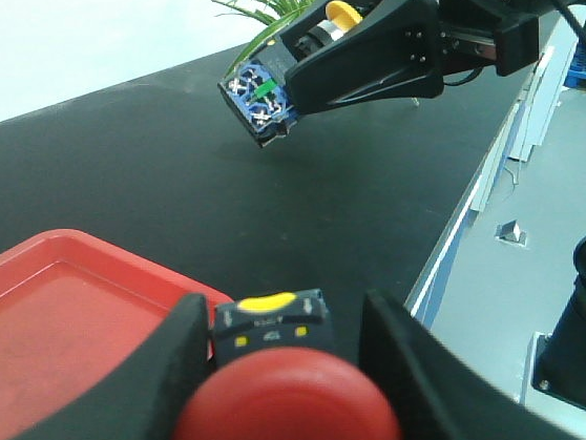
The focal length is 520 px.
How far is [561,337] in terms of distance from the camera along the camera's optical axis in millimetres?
529

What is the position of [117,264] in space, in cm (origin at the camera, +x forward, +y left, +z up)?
(52.4, 17.8, -4.5)

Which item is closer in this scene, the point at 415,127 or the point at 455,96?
the point at 415,127

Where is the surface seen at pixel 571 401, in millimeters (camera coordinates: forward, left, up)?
(526, -275, -179)

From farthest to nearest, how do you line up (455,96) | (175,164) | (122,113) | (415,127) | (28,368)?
(455,96)
(415,127)
(122,113)
(175,164)
(28,368)

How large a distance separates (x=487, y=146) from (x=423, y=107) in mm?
192

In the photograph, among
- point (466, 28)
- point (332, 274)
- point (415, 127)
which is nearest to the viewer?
point (466, 28)

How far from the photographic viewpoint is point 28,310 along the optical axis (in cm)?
53.1

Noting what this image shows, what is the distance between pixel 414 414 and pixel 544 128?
2.998 m

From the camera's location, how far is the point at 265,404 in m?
0.084

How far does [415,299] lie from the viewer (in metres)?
0.593

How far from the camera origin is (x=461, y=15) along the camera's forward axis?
23.7 cm

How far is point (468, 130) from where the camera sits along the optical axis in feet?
3.371

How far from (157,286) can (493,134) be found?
764 mm

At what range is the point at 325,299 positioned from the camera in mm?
569

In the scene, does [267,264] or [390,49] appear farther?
[267,264]

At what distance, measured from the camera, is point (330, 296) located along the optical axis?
0.574 m

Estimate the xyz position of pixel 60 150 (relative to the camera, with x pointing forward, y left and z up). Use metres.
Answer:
(0.807, 0.364, 0.109)

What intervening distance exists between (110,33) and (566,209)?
2.183 metres

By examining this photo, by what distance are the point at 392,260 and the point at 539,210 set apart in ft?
6.648

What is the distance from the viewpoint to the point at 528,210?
2385 mm

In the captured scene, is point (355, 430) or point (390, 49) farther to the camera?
point (390, 49)

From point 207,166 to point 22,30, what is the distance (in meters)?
0.398
